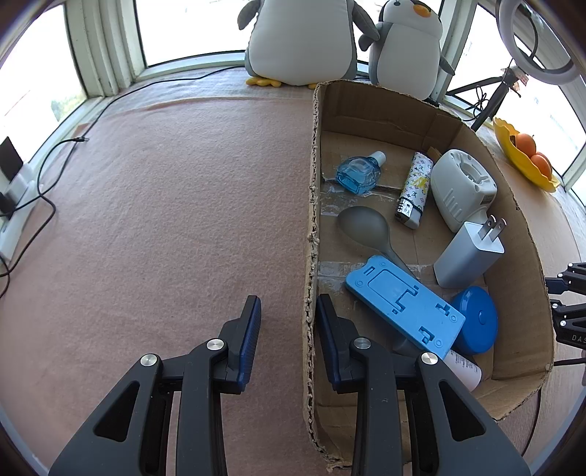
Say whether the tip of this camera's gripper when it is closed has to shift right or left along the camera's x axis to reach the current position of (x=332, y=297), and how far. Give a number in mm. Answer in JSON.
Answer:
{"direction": "right", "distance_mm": 26}

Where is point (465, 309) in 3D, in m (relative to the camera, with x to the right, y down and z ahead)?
(0.114, 0.042, 0.110)

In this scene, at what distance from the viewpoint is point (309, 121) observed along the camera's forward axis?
23.1 cm

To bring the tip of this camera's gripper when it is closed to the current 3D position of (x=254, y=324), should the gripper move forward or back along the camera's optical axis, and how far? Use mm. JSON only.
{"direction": "back", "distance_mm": 30}

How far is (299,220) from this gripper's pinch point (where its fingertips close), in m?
0.061

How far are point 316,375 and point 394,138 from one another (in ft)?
0.779

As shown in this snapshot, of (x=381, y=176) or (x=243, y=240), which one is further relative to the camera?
(x=381, y=176)

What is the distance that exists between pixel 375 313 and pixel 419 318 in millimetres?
30

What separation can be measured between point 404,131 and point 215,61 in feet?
1.281

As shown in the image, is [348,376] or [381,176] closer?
[348,376]

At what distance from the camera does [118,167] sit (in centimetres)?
18.6

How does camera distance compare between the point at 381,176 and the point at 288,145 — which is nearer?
the point at 381,176

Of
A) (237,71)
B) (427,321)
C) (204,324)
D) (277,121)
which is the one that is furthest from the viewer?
(237,71)

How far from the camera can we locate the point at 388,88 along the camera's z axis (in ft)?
0.943

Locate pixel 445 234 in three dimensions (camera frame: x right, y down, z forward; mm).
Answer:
(133, -9, 161)

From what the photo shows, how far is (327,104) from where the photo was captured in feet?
0.623

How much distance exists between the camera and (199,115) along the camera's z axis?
23.2 centimetres

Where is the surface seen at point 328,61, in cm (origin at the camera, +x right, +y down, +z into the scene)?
(5.8, -27.0, 24.9)

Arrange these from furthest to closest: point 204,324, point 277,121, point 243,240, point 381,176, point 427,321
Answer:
point 277,121 → point 381,176 → point 243,240 → point 204,324 → point 427,321

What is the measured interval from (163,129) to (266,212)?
19.1cm

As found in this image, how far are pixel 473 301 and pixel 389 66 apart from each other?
36.0cm

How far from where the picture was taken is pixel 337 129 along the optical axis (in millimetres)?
213

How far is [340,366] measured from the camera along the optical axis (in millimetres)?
69

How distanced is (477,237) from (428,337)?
0.228ft

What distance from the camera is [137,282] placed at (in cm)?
13.2

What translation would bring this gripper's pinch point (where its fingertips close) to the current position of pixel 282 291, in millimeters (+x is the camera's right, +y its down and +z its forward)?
(-4, -6, 6)

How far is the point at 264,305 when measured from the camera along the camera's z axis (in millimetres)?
132
